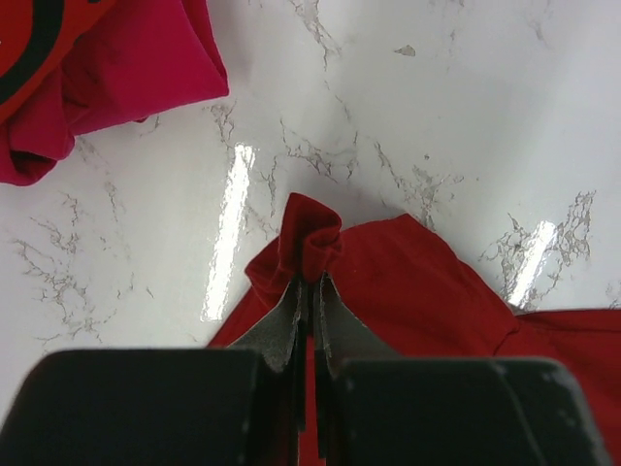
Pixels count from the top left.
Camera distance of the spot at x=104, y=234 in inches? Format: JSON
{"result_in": 9.7}
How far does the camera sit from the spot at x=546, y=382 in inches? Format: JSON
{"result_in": 1.3}
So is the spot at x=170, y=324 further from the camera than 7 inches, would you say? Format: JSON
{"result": true}
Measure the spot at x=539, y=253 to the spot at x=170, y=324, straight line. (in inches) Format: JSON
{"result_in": 10.2}
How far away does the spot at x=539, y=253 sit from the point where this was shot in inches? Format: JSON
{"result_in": 10.1}
